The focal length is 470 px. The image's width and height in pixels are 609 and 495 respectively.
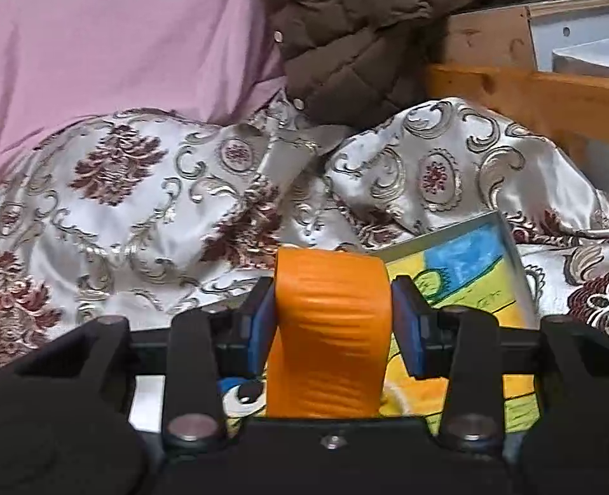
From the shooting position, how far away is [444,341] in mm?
92

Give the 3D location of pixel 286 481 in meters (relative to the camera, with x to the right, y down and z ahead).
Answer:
(-0.003, 0.030, 0.055)

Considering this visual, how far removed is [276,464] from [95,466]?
24 mm

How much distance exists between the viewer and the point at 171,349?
83mm

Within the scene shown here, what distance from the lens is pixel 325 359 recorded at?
4.93 inches

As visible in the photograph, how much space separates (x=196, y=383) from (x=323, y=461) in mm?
24

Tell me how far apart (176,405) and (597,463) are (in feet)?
0.196

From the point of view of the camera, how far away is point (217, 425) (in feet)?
0.207

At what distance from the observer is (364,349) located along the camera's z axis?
4.76 inches

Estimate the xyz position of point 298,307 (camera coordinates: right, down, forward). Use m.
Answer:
(-0.002, 0.015, 0.121)

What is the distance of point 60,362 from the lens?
79 millimetres

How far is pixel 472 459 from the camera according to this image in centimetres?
5.6

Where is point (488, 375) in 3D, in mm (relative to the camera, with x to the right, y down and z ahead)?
(29, 21, 71)

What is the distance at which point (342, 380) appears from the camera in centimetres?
12.7

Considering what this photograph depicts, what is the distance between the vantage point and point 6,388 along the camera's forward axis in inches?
2.57
